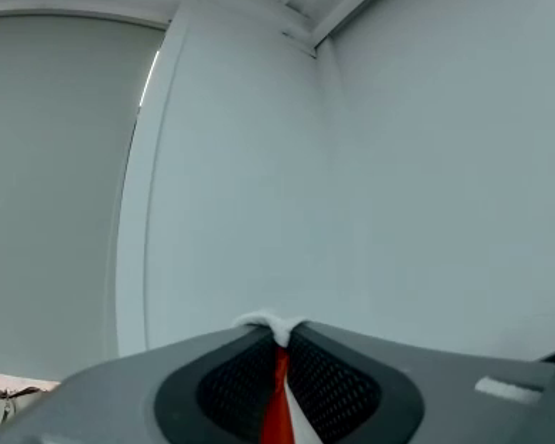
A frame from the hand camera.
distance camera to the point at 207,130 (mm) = 866
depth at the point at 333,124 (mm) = 1229
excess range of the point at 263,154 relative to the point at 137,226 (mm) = 313
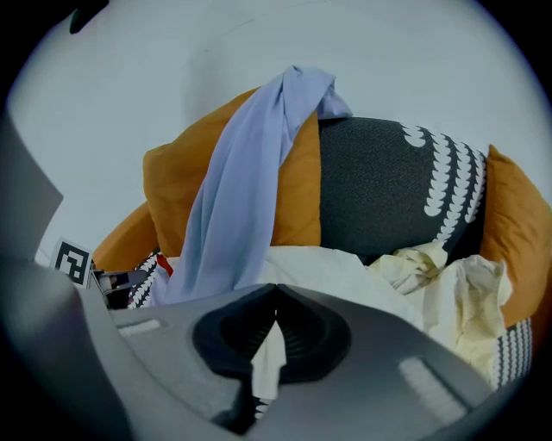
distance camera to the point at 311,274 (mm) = 180
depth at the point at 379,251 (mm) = 243
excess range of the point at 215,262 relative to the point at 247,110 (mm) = 37
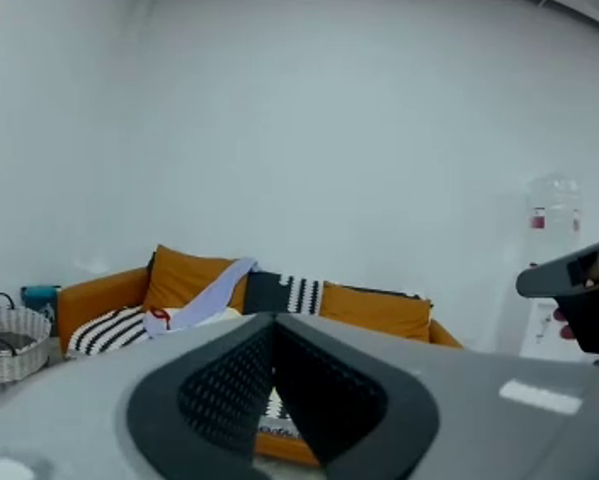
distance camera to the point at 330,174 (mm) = 1328
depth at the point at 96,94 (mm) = 1276
